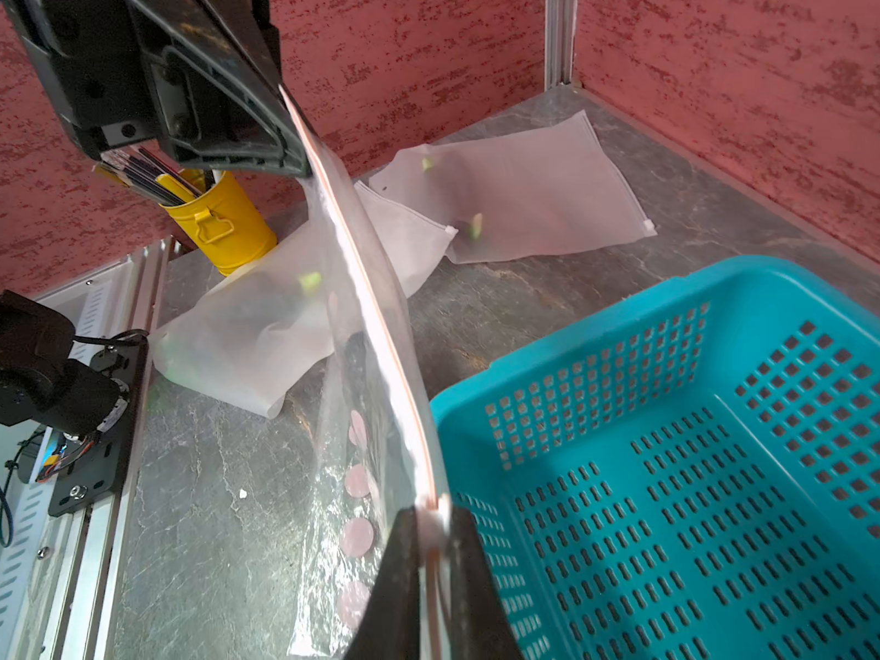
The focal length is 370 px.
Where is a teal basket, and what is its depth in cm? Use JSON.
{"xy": [709, 461], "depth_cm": 27.2}
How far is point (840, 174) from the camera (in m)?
0.35
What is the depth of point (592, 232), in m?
0.42
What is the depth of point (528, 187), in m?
0.47
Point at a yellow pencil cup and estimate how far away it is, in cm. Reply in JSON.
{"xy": [221, 218], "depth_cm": 45.8}
